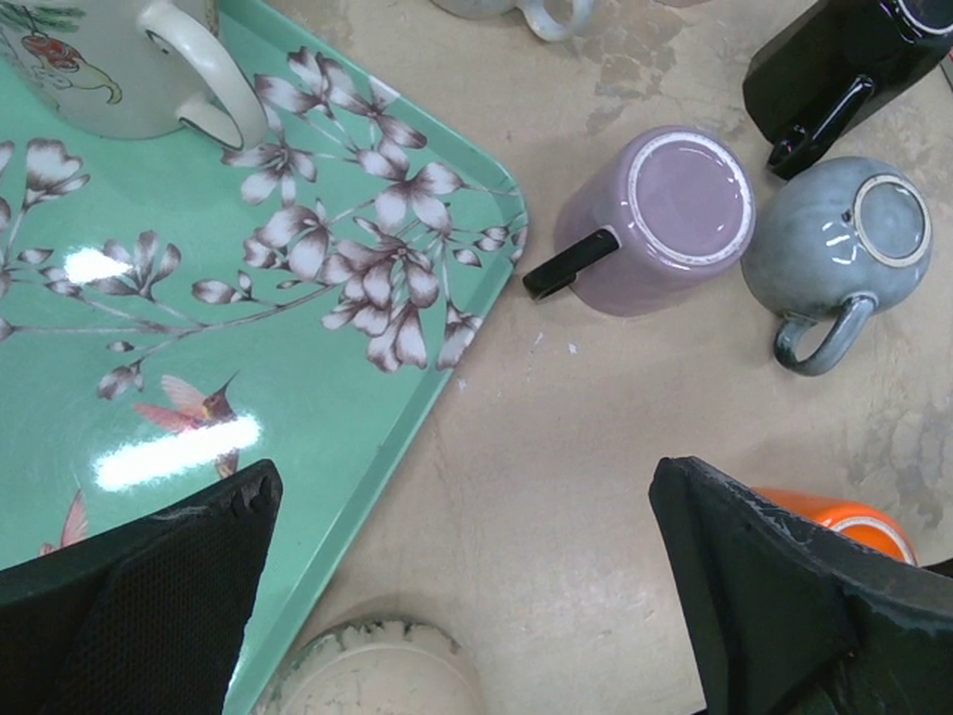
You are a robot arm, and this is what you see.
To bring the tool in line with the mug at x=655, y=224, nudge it right.
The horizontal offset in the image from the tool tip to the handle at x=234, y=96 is 10.9 cm left.
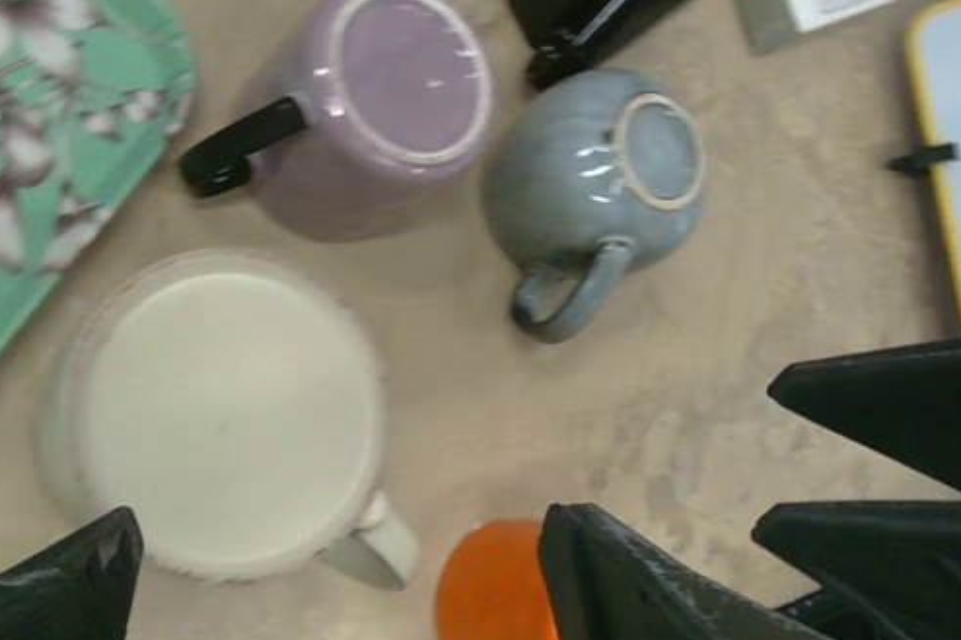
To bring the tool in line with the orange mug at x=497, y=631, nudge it right.
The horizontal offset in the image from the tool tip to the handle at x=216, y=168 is 6.3 cm left.
